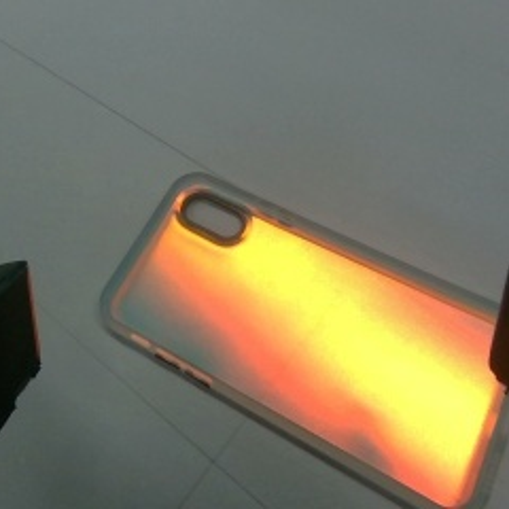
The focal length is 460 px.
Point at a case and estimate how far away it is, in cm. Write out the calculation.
Pixel: (259, 393)
Edges: (145, 227), (504, 437)
Size in pixels = sqrt((504 - 145)^2 + (437 - 227)^2) = 416 px
Physical size ≈ 15.4 cm
Distance = focal length * physical size / size in pixels = 460 * 15.4 / 416 = 17.0 cm
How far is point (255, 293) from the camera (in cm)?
18.3
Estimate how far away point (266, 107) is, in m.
0.220
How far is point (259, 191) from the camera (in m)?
0.202
